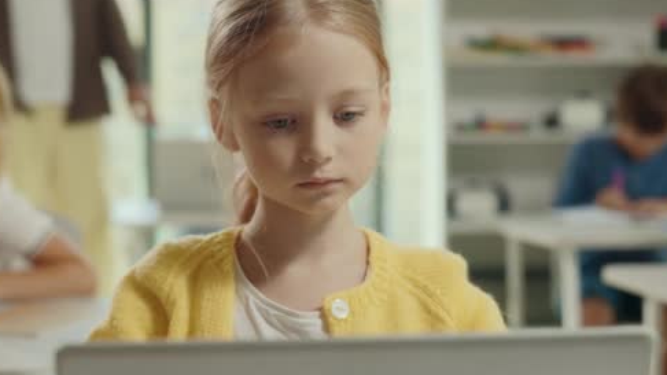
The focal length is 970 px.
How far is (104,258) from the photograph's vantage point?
3.87 m

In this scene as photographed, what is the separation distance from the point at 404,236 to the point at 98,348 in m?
5.10

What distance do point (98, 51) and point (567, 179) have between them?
75.0 inches

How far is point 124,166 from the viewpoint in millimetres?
5383

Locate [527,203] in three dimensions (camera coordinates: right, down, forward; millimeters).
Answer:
(1047, 89, 5262)

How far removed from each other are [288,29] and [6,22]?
3.13 metres

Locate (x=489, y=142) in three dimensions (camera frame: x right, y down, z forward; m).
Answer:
(0.81, -0.24, 5.08)

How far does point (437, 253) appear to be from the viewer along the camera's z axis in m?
0.96

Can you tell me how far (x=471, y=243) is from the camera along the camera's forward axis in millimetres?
5138

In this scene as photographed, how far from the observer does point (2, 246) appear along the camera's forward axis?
1.88m

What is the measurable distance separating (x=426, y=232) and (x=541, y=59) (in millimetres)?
1180

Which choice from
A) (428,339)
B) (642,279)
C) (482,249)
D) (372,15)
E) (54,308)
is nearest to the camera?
(428,339)

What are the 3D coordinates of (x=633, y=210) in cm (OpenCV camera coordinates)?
(101, 8, 328)

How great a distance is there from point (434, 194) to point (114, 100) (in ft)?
6.01

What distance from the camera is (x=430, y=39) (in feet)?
17.4

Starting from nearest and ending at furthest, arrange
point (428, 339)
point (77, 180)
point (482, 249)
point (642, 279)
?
1. point (428, 339)
2. point (642, 279)
3. point (77, 180)
4. point (482, 249)

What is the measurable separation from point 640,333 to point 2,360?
2.94 ft

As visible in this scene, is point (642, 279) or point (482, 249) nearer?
point (642, 279)

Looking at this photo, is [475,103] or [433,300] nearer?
[433,300]

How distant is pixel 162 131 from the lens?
17.7 feet

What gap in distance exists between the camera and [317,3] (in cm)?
85

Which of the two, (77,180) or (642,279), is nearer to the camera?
(642,279)

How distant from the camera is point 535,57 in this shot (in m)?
4.89
